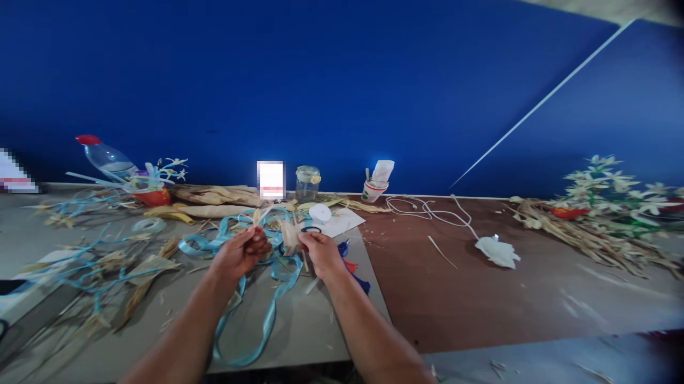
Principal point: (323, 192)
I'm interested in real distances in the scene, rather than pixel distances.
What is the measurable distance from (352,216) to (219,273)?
36.1 centimetres

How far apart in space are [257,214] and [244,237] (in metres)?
0.061

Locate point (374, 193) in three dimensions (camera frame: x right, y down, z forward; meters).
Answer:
(0.166, 0.004, 0.553)

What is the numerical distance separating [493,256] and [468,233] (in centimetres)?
9.0

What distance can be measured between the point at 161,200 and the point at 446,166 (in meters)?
0.913

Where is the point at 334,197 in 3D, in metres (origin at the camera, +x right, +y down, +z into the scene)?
(0.038, 0.022, 0.568)

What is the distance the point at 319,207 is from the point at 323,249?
0.208 metres

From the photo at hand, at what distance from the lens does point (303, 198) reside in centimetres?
56.4

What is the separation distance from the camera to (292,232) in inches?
12.96

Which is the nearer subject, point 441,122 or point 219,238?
point 219,238

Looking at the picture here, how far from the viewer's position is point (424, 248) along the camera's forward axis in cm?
44.7

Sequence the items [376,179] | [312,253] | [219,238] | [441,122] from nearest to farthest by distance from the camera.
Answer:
[312,253] < [219,238] < [376,179] < [441,122]

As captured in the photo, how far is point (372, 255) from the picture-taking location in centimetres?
41.3

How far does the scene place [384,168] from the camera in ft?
1.616

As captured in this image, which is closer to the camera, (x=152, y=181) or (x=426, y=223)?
(x=152, y=181)

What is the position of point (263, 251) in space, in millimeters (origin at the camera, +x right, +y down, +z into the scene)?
(-114, 151, 323)

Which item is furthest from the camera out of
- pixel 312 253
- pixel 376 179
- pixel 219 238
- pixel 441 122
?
pixel 441 122

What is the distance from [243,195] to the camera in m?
0.490

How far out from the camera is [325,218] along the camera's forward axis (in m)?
0.476

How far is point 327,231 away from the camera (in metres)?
0.458

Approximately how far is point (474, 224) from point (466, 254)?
0.576ft

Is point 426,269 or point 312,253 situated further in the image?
point 426,269

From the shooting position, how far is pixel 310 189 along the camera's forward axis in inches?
20.28
